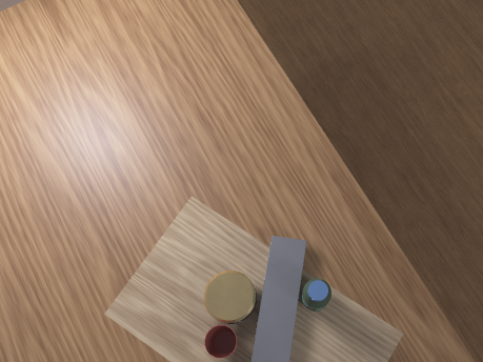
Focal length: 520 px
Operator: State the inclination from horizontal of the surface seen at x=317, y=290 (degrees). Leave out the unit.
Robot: 0
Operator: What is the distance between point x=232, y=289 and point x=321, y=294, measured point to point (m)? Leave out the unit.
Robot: 0.161
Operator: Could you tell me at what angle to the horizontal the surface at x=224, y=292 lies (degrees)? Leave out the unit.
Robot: 0
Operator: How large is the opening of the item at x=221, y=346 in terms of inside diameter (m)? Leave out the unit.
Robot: 0.048
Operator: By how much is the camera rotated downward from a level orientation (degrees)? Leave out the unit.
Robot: 71
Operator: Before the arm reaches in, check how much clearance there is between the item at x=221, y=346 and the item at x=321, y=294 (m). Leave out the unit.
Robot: 0.119
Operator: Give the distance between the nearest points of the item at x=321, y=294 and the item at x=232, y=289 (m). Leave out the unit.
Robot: 0.075
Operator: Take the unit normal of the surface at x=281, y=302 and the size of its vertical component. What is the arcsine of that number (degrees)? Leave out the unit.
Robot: 90
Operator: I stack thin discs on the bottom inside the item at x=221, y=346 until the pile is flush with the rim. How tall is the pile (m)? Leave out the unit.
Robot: 0.048
